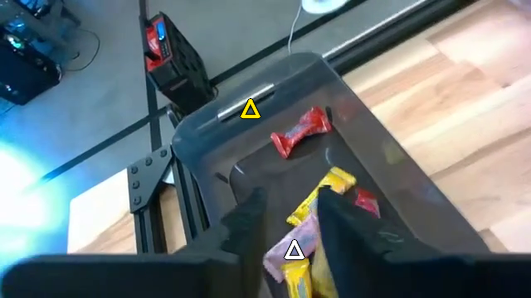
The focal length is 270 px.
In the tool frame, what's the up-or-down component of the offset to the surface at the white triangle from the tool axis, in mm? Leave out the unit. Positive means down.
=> 90
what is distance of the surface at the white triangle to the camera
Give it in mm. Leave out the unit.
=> 212
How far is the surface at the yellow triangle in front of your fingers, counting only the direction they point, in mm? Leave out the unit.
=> 146
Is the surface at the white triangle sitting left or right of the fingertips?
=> right
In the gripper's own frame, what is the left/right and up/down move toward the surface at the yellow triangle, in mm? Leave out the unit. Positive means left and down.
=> (27, -9)
